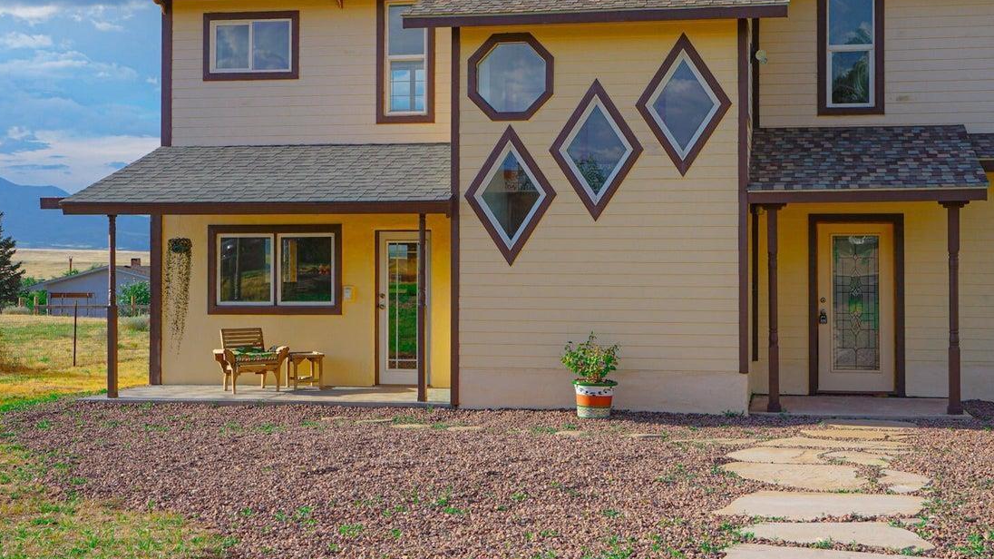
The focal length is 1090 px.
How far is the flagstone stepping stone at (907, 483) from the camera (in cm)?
799.6
